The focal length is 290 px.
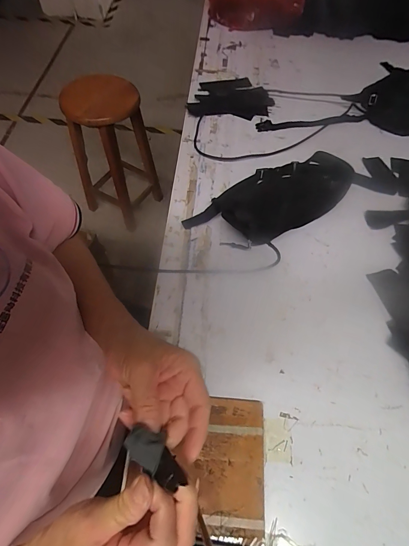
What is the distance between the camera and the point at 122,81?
1130 millimetres

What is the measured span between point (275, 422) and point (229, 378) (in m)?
0.089

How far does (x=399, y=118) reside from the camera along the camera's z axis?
2.516 ft

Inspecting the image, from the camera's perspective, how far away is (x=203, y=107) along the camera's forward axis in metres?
0.786

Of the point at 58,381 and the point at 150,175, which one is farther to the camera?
the point at 150,175

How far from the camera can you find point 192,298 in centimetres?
51.5

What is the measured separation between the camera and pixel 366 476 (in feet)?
1.320

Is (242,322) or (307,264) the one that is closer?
(242,322)

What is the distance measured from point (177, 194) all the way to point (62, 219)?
1.131 ft

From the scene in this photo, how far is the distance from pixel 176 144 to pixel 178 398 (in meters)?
1.979

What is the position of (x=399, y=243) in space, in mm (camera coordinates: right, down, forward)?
(393, -59, 590)

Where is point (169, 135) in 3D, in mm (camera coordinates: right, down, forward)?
(-235, -923, 1948)

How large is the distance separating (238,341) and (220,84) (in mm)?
750

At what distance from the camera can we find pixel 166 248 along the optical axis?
56.8 centimetres

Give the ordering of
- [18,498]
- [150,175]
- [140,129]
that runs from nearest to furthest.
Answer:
[18,498] → [140,129] → [150,175]

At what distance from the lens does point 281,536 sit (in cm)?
36.7

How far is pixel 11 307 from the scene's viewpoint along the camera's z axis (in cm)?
22.7

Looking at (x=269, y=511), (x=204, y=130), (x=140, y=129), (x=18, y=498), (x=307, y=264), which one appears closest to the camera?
(x=18, y=498)

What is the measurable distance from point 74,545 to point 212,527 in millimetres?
234

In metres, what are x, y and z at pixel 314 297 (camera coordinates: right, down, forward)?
(0.202, 0.044, 0.539)

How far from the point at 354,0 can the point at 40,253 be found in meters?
1.341

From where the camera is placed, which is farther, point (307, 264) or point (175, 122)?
point (175, 122)

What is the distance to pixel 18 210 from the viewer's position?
24.1 cm
